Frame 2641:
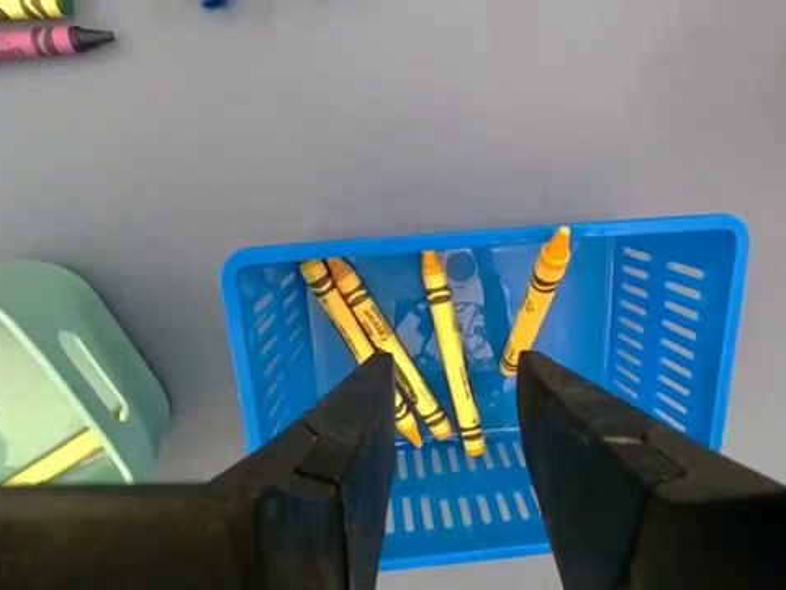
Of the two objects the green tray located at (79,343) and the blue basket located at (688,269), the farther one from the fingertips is the green tray.
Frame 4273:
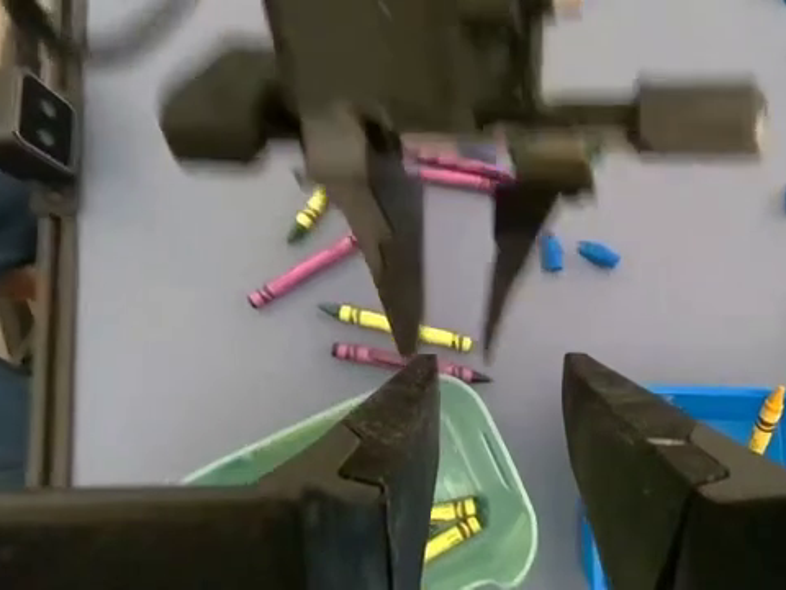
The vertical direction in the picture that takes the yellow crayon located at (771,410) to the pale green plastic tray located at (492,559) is down.
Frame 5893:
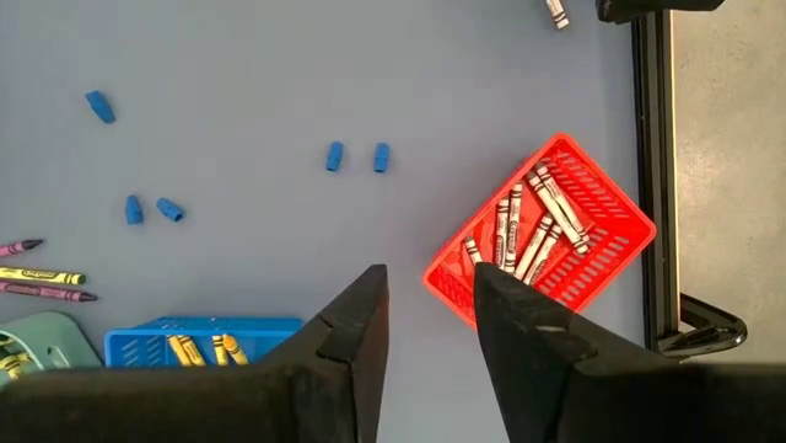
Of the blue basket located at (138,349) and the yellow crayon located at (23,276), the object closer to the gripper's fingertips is the blue basket.
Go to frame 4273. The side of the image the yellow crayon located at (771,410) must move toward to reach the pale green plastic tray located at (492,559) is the left.
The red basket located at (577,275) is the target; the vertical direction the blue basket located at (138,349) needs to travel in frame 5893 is up.
